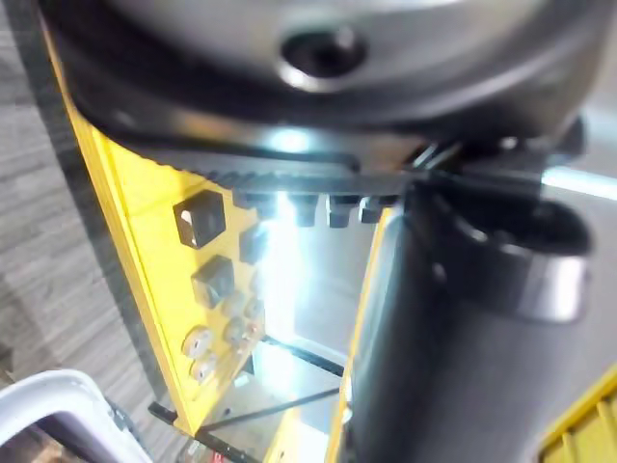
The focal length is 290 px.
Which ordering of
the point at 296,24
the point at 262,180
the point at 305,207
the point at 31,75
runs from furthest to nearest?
the point at 31,75
the point at 305,207
the point at 262,180
the point at 296,24

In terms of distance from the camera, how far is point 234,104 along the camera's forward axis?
0.047 metres

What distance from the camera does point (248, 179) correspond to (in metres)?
0.068

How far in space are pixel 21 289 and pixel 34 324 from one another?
106mm

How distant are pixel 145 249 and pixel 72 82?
2.370ft

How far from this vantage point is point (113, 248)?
83.5 centimetres

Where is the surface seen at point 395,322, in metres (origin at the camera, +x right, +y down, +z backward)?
(0.014, 0.015, -0.056)

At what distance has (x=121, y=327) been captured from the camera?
0.952 metres

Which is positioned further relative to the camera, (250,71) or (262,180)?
(262,180)

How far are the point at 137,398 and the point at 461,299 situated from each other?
1448 mm

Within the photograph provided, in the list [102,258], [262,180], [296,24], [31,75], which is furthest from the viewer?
[102,258]

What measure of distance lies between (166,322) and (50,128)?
530 mm

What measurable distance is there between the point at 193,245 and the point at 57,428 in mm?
541

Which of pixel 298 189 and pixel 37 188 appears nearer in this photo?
pixel 298 189

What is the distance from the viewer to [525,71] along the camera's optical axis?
44 millimetres

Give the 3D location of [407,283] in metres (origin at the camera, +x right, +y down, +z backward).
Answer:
(0.016, 0.007, -0.054)

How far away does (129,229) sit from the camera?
61.5 centimetres

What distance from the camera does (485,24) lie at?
0.131 feet

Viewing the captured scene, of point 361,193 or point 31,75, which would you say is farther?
point 31,75

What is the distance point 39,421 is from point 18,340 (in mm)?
671

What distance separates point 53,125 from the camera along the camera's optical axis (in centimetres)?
61.6

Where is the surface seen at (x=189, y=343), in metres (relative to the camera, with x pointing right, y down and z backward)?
(-0.424, 0.311, -0.913)

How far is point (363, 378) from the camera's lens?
67 mm
